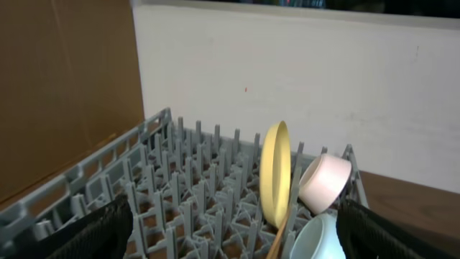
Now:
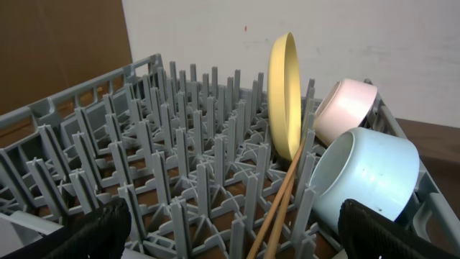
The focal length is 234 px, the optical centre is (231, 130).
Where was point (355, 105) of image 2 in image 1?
[333, 181]
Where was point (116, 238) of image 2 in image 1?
on the gripper
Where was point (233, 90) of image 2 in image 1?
[233, 146]
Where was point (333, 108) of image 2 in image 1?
[315, 183]
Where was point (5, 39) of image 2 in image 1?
[44, 105]
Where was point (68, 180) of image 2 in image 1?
hidden
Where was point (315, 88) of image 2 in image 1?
[306, 144]
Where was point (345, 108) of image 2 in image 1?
[324, 184]
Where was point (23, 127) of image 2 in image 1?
[48, 176]
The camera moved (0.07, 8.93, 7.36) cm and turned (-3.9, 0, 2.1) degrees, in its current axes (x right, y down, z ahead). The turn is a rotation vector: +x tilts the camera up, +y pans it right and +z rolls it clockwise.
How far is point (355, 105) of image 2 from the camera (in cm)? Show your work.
In image 1: (333, 181)
Lens distortion: small
Corrected for the turn = (333, 181) rotated by (3.9, 0, -2.1) degrees = (333, 161)
Disparity in y = 161 - 105 = 56 px
Pixels from centre = 161 - 130 = 31 px
Depth = (focal length * move down - pixels from centre * move ahead) / disparity = (234 * 8.93 - 31 * 7.36) / 56 = (2089.62 - 228.16) / 56 = 1861.46 / 56 = 33.2 cm
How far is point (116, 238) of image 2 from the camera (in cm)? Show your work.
In image 1: it moves with the camera, so can't triangulate
Estimated depth ~ 8.7 cm
